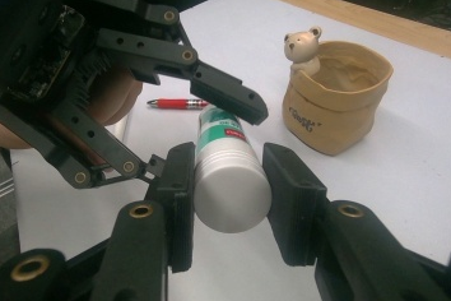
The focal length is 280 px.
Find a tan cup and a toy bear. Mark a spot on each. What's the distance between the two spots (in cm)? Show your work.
Tan cup: pixel (333, 98), depth ≈ 21.6 cm
Toy bear: pixel (301, 41), depth ≈ 22.1 cm
Difference in the image plane ≈ 5.2 cm
Depth difference = 22.1 - 21.6 = 0.5 cm
Straight-line distance = √(difference in the image plane² + depth difference²) = √(5.2² + 0.5²) = 5.2 cm
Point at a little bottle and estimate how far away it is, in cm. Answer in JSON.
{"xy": [233, 193], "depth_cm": 7.9}
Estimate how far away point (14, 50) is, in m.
0.115
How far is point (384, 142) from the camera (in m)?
0.265
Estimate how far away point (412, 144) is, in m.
0.258
